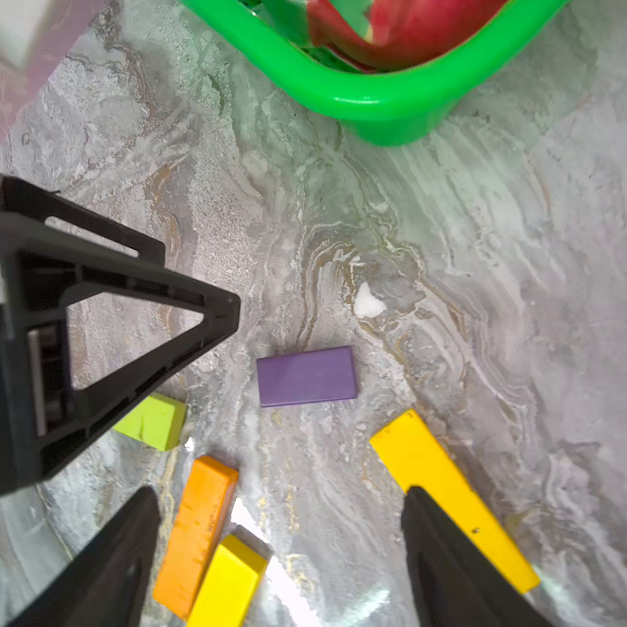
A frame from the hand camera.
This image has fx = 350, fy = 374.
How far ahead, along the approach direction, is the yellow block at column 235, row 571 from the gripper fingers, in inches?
2.4in.
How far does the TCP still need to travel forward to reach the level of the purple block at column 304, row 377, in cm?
11.3cm.
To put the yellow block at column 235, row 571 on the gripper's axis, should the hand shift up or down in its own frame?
Down.
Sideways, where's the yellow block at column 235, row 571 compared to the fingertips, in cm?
Left by 2.5cm.
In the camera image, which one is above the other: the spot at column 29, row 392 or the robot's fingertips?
The spot at column 29, row 392.
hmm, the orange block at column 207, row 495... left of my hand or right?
Left.
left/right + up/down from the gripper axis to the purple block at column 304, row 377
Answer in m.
Right by 0.016m / down by 0.044m.
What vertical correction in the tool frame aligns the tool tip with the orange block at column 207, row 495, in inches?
Down by 4.5in.
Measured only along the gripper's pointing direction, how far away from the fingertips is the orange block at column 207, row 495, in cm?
8.9cm.
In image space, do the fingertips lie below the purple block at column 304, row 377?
Yes.
